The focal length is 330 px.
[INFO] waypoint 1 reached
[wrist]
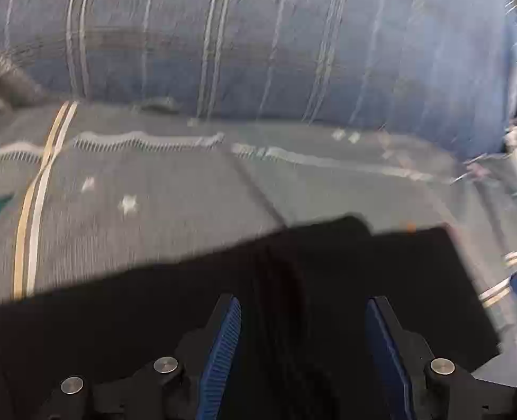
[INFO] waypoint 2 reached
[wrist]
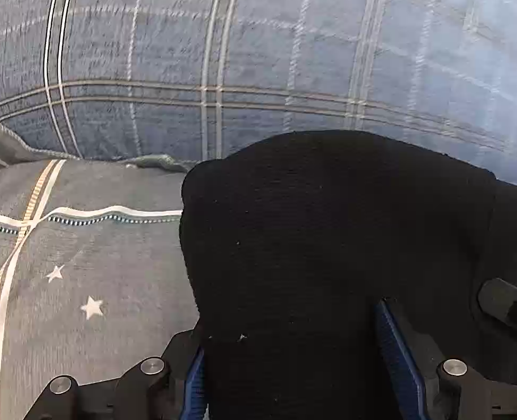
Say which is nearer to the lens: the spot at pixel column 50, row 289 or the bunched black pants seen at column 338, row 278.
the bunched black pants seen at column 338, row 278
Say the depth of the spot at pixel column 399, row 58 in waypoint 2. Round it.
32 cm
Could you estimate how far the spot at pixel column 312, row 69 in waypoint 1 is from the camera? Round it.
40 cm
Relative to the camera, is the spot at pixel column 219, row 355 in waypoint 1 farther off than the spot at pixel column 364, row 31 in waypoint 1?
nope
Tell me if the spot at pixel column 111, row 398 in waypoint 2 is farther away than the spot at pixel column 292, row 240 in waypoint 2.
nope
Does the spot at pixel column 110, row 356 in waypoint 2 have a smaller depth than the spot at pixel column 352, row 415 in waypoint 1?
nope
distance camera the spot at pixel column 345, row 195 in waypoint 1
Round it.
33 cm
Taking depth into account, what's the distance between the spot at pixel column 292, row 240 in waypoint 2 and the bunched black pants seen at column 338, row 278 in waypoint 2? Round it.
2 cm
